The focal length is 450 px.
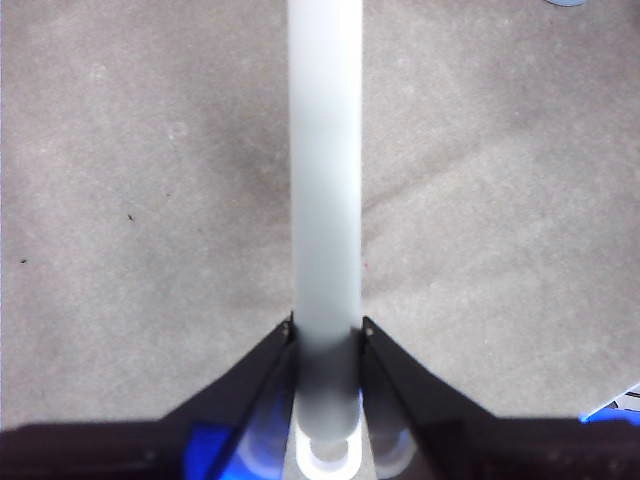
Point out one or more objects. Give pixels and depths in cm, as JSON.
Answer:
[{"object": "cup brush", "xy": [326, 160], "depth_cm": 10.9}]

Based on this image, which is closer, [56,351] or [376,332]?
[376,332]

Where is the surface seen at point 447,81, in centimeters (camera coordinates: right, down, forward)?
(8.4, -11.2, 32.1)

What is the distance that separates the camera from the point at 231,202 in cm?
30.4

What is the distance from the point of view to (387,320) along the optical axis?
0.29 meters

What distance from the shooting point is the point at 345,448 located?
0.12m

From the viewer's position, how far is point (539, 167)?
1.013 ft

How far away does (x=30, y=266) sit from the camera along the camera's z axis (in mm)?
295

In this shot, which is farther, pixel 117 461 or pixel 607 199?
pixel 607 199

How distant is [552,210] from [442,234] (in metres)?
0.07

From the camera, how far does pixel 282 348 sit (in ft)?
0.36

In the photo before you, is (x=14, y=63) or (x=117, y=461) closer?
(x=117, y=461)

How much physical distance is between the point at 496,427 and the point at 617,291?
28.9cm

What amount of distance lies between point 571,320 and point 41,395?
0.33 metres

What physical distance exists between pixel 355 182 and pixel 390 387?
0.159 feet

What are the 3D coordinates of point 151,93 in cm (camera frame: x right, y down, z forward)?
(-12.4, -10.3, 32.0)

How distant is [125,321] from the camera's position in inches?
11.33

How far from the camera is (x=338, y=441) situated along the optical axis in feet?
0.39
